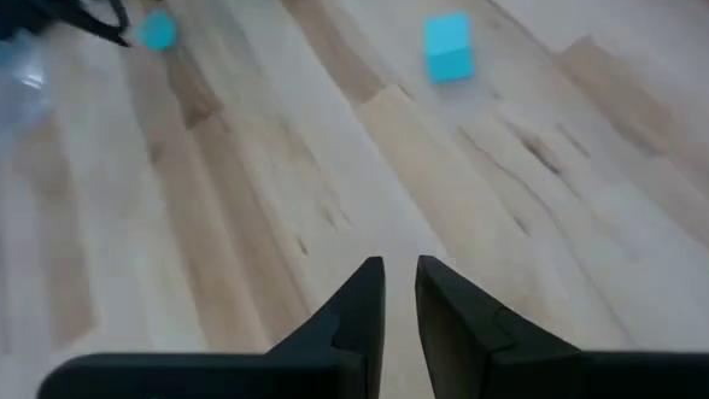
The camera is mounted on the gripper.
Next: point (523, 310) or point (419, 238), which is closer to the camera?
Point (523, 310)

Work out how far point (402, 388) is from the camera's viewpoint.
22.0 centimetres

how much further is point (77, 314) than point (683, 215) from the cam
11.5 centimetres

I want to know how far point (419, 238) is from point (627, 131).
13.9 centimetres

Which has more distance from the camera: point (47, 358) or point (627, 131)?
Point (47, 358)

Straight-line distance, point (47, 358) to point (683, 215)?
45.2 centimetres

